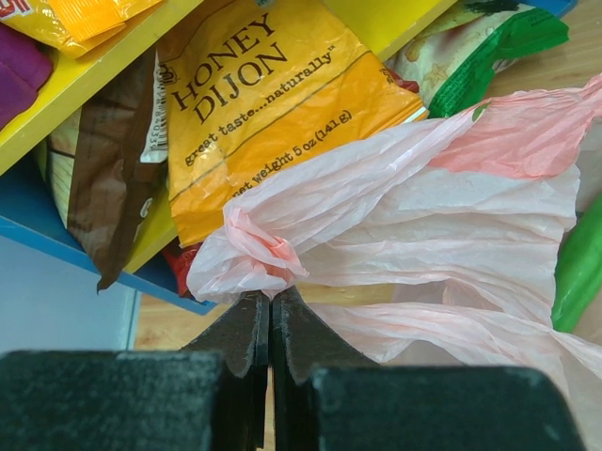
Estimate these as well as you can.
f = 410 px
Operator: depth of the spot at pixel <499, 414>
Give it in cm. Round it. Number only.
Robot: 3
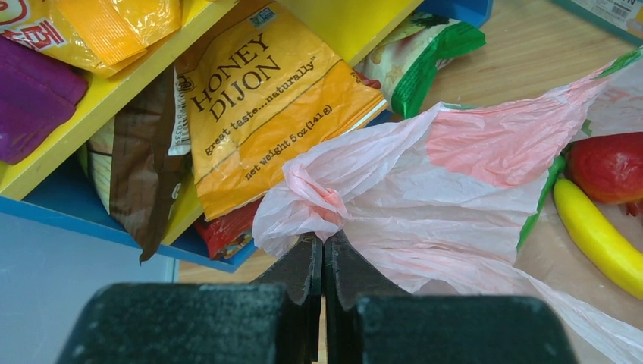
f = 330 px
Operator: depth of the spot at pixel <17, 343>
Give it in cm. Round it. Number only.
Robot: 31
